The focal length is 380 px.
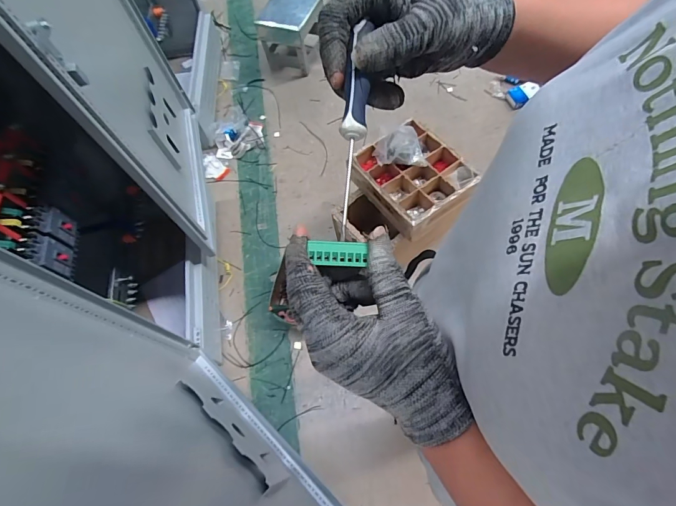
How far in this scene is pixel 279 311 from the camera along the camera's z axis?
1280 mm

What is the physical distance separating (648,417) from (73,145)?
5.147 ft

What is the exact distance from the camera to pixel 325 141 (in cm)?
168.0

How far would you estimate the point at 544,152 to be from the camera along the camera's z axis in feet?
0.676

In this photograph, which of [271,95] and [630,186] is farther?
[271,95]

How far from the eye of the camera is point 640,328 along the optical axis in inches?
5.55

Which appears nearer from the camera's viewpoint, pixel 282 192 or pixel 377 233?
pixel 377 233

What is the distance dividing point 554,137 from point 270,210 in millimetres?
1416

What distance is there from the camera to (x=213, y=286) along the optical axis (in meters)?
1.358

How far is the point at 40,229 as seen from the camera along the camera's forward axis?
0.870 metres

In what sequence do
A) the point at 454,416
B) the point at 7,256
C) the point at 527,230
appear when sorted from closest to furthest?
the point at 527,230 < the point at 454,416 < the point at 7,256

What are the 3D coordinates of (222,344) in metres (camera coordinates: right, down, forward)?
(-0.409, 0.327, 1.353)

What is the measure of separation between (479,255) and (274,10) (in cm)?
194.8

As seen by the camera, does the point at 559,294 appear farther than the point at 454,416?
No

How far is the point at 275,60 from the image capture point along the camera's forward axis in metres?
1.840

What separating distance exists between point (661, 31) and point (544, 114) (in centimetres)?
5.6

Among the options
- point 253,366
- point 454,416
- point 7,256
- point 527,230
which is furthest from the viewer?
point 253,366

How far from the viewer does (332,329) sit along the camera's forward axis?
22.1 centimetres

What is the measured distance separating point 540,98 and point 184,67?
2.152 meters

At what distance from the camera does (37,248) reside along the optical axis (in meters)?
0.855

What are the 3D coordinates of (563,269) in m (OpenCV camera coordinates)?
(0.103, 0.008, 0.173)

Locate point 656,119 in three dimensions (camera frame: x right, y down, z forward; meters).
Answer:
(0.136, -0.057, 0.163)

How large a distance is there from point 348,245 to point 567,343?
0.438ft
